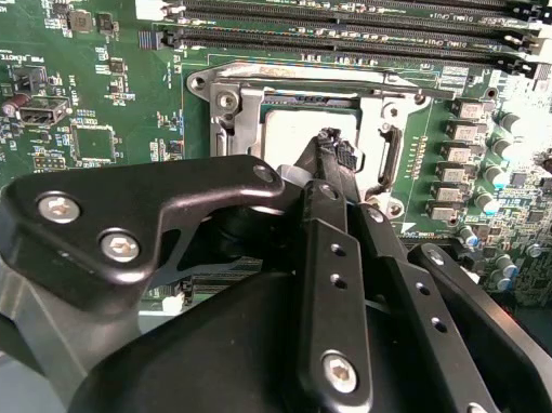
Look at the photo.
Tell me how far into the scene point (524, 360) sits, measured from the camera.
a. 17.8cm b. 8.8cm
b
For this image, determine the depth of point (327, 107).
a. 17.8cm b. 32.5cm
a
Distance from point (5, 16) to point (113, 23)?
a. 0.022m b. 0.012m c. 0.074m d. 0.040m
d
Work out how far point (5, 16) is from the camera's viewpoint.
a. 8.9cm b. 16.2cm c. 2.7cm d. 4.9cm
b
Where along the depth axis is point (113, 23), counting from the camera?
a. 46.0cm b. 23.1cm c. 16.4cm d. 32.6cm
c
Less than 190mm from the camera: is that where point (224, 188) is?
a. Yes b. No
a
